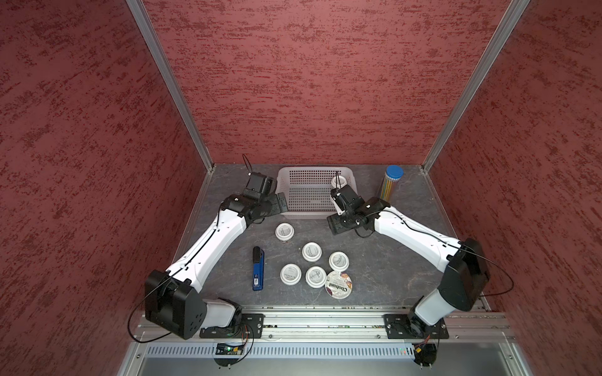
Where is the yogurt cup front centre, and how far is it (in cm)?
(315, 276), 80.0 cm
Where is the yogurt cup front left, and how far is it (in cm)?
(291, 274), 80.3 cm
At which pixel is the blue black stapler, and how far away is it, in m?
(258, 254), 0.873 m
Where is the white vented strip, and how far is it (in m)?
(155, 351), 0.712 m
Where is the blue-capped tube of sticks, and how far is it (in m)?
(393, 173), 0.936 m
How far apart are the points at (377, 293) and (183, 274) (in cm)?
67.4
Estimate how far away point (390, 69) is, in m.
0.875
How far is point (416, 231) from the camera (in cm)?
49.3
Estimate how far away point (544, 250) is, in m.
0.648
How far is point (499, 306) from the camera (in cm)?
80.4
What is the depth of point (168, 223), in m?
0.913
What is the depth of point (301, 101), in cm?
97.8
